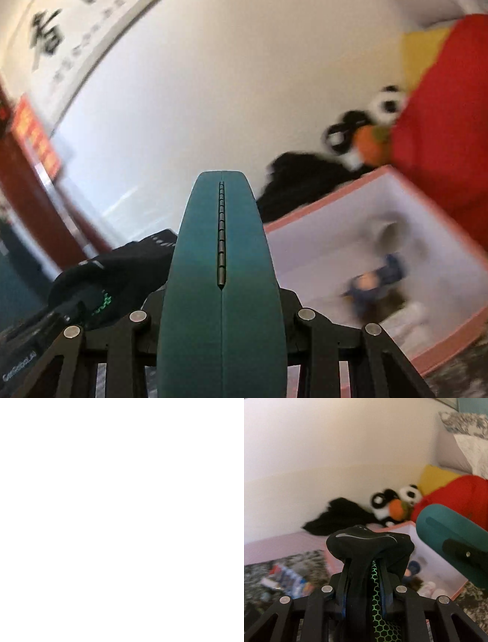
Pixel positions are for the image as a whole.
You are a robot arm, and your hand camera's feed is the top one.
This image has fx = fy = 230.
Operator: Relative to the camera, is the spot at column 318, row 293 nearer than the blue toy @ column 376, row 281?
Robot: nope
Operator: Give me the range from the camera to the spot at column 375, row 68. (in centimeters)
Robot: 56.2 centimeters
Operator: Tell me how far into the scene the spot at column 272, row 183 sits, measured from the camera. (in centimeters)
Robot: 78.0 centimeters
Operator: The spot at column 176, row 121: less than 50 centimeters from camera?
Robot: nope
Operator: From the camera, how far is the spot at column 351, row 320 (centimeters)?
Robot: 29.5 centimeters
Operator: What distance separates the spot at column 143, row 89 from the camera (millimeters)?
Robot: 693 millimeters
